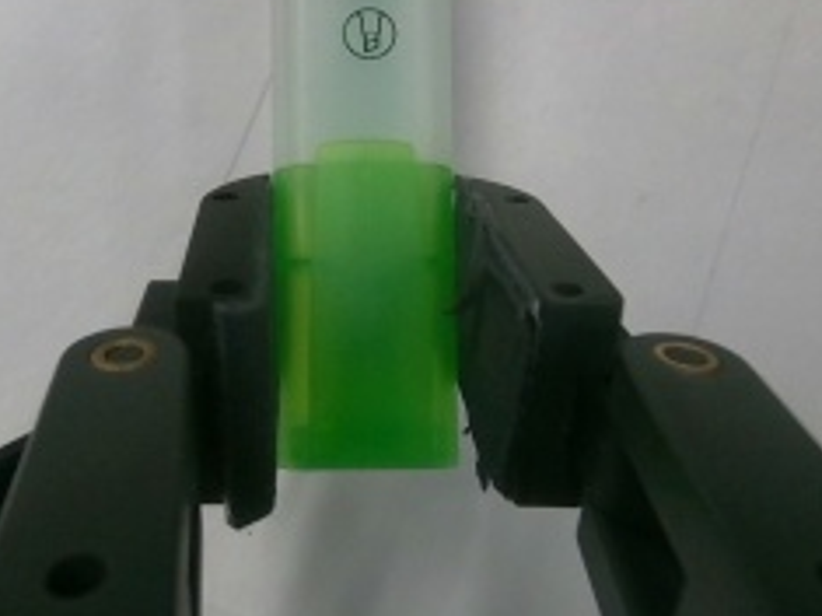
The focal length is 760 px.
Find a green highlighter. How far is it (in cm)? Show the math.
Location: (365, 183)
Endpoints: (274, 183), (452, 180)
Apparent span = sqrt((452 - 274)^2 + (183 - 180)^2) = 178 px
Real span: about 2.2 cm
Distance from the camera = focal length * real span / apparent span = 760 * 2.2 / 178 = 9.4 cm
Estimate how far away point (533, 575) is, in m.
0.133
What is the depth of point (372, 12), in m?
0.095
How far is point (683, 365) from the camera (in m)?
0.079
